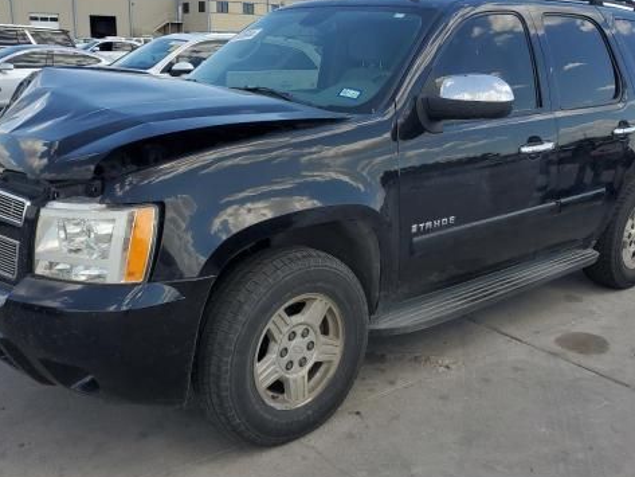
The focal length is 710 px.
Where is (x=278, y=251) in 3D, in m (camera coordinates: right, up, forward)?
(-0.16, -0.05, 2.89)

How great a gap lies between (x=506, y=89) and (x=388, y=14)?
81 centimetres

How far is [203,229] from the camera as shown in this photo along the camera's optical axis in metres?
2.57

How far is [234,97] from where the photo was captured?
3.25 meters

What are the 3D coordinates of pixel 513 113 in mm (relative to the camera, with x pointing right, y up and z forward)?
(1052, 670, 3770)

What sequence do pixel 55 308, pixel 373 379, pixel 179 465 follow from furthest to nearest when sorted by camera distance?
pixel 373 379 > pixel 179 465 > pixel 55 308

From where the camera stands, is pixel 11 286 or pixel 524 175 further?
pixel 524 175

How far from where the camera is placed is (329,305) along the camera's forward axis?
10.1ft

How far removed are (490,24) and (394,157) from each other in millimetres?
1106

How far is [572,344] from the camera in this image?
4203 millimetres

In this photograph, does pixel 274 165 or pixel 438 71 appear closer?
pixel 274 165

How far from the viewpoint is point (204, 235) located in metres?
2.57

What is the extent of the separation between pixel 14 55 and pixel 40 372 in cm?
1292

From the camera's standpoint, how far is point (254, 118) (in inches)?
112

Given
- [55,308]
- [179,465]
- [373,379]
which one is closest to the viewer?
[55,308]

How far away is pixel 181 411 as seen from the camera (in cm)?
338

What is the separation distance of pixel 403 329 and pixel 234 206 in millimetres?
1124

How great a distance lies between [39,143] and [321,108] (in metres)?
1.25

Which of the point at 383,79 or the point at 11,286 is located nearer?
the point at 11,286

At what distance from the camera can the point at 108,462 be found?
2967 mm

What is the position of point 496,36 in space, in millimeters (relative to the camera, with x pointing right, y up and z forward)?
(949, 1070, 3725)

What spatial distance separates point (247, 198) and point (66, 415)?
4.77ft

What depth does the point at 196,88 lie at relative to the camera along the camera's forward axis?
11.4 feet
